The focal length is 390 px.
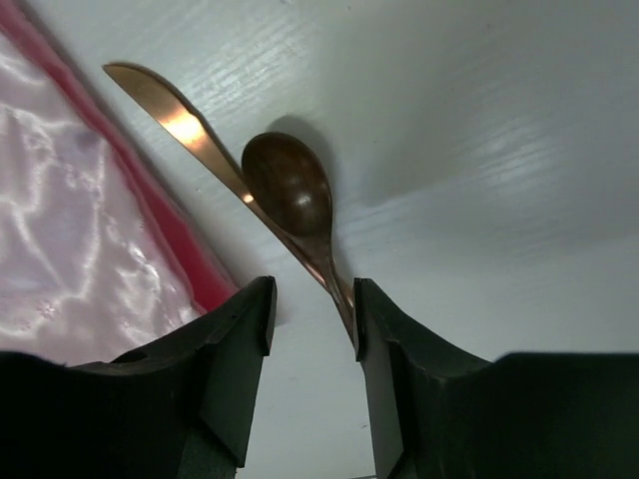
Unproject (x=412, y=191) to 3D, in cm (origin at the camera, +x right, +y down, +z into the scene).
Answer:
(3.5, -1.9, 16.4)

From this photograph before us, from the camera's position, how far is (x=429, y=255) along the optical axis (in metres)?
0.181

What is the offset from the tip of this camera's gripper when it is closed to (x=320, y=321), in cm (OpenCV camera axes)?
(0.2, 2.7, 6.2)

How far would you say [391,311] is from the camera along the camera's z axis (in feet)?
0.349

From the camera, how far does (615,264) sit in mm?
172

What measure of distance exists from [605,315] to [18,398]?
0.733ft

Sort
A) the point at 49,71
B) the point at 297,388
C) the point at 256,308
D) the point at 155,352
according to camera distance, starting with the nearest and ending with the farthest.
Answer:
the point at 155,352
the point at 256,308
the point at 49,71
the point at 297,388

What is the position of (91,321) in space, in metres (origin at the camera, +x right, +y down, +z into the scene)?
(-0.138, 0.050, 0.226)

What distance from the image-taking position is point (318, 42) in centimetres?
13.8

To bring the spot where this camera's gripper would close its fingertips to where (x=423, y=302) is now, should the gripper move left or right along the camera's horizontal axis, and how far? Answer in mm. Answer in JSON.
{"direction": "right", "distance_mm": 54}

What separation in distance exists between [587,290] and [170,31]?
0.209 meters

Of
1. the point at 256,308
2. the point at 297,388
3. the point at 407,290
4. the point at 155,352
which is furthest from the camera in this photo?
the point at 297,388

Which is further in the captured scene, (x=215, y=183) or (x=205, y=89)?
(x=215, y=183)

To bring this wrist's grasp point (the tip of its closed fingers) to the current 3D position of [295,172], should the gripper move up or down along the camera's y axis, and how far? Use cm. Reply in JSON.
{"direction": "up", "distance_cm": 4.4}

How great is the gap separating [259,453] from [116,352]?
0.439 ft

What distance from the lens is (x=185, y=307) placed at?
18.3cm

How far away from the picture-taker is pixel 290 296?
0.670ft

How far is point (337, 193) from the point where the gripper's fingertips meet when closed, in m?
0.044

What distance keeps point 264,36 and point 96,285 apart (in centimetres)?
15.8

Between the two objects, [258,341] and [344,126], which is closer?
[258,341]

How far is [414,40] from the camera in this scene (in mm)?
134

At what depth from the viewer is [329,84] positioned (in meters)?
0.146

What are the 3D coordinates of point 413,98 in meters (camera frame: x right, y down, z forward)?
(0.032, -0.051, 0.144)

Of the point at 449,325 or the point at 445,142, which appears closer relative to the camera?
the point at 445,142

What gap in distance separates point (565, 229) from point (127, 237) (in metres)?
0.197

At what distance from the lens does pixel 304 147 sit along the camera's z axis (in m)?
0.151

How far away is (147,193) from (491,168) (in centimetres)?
14.6
